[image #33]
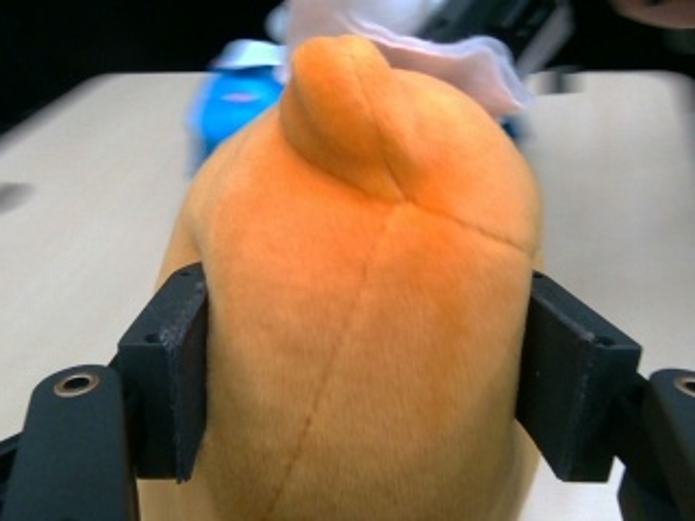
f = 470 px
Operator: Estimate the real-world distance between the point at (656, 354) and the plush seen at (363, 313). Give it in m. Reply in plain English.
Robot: The vector from the point at (656, 354) to the plush seen at (363, 313) has a length of 0.199 metres.
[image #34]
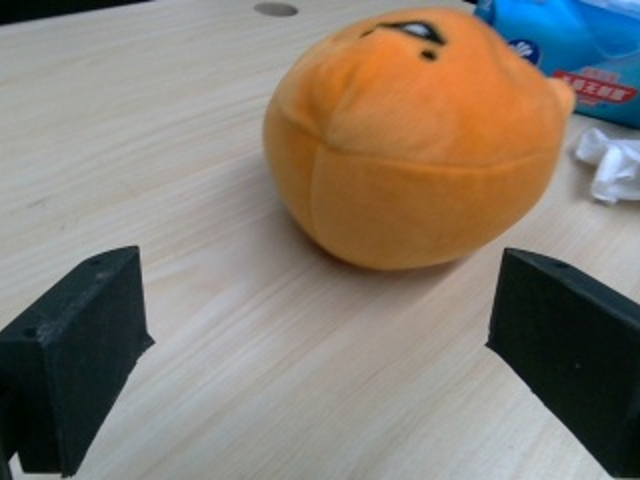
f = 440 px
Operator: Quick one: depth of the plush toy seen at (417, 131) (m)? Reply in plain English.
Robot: Along the camera's viewing axis, the plush toy seen at (417, 131) is 0.149 metres out.
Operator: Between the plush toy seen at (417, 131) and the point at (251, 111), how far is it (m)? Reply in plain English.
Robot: The distance from the point at (251, 111) to the plush toy seen at (417, 131) is 0.197 metres.
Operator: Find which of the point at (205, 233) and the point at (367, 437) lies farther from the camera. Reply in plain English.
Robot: Depth comparison of the point at (205, 233) and the point at (367, 437): the farther is the point at (205, 233).
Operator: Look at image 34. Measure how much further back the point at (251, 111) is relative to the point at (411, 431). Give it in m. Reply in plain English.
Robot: The distance from the camera to the point at (251, 111) exceeds that to the point at (411, 431) by 0.150 metres.
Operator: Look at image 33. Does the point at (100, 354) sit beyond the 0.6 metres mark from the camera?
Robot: no
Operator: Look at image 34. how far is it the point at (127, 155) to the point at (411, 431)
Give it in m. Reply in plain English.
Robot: Measured point to point, the point at (127, 155) and the point at (411, 431) are 0.219 metres apart.
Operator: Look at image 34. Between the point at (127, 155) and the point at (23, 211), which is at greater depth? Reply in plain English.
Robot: Between the point at (127, 155) and the point at (23, 211), the greater distance from the camera belongs to the point at (127, 155).
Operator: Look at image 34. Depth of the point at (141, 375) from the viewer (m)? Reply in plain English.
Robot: The camera sees the point at (141, 375) at a depth of 0.164 metres.
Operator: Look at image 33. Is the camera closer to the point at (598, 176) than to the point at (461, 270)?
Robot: no
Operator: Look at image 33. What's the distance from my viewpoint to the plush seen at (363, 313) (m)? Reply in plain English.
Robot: The range from the camera to the plush seen at (363, 313) is 0.072 metres.
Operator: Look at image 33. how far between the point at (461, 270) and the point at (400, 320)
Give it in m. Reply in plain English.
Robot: Measured point to point, the point at (461, 270) and the point at (400, 320) are 0.012 metres apart.
